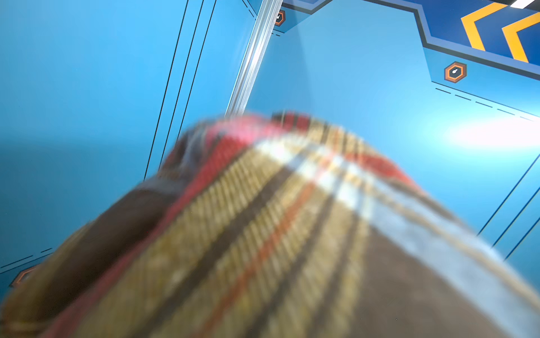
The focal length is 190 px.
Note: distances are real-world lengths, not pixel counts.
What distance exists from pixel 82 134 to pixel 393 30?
72.8 centimetres

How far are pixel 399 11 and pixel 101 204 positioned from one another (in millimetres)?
837

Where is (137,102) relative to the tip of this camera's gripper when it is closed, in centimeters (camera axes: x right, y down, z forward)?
(-25.1, -17.0, 28.2)

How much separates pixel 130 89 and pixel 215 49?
0.241 meters

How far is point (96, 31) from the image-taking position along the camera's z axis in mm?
277

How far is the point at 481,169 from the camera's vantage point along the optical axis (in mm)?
455

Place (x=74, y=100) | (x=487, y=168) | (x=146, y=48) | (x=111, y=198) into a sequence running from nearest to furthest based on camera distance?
(x=74, y=100)
(x=146, y=48)
(x=111, y=198)
(x=487, y=168)

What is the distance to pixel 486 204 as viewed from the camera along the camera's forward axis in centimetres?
45.6

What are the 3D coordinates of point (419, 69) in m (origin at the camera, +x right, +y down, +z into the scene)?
(0.398, -0.232, 0.483)

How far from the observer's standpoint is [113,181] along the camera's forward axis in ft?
1.332

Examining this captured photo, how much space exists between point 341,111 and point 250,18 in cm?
37.4

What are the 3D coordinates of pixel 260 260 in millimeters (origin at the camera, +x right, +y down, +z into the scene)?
(-1, 26, 56)

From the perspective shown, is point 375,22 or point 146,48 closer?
point 146,48

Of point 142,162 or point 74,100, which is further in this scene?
point 142,162

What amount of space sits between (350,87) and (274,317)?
1.985 feet

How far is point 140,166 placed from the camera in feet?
1.477

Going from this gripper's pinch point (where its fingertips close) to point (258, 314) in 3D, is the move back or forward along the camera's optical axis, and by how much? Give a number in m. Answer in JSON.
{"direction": "back", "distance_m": 0.047}

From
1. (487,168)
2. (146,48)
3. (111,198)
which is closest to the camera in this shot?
(146,48)

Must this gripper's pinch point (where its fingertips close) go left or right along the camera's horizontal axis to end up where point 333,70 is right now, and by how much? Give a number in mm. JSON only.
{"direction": "right", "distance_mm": 205}

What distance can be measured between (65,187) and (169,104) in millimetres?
241

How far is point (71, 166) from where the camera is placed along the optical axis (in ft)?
1.065

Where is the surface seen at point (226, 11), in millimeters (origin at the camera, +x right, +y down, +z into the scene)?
(-94, -360, 469)

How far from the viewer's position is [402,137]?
50.7cm

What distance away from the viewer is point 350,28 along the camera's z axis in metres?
0.530

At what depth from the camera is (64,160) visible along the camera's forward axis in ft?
1.021

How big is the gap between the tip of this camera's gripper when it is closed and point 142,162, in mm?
461

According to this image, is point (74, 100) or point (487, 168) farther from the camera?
point (487, 168)
